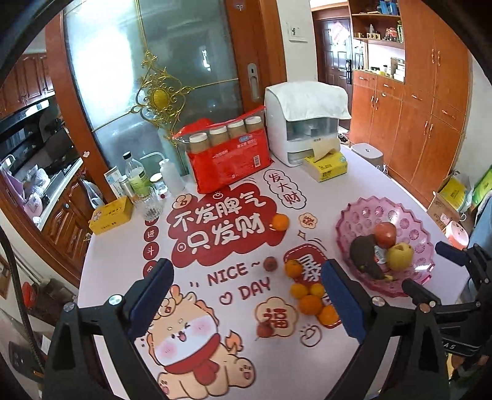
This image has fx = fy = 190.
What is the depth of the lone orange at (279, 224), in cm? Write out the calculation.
Real span ≈ 4.6 cm
Opposite edges: (277, 231), (284, 214)
Span in pixels = √((284 - 277)² + (231 - 214)²) = 18 px
Depth = focal length · real span / span in pixels = 190 · 4.6 / 18 = 48.6 cm
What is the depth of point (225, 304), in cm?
36.0
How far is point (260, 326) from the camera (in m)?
0.32
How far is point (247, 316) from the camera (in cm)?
33.5
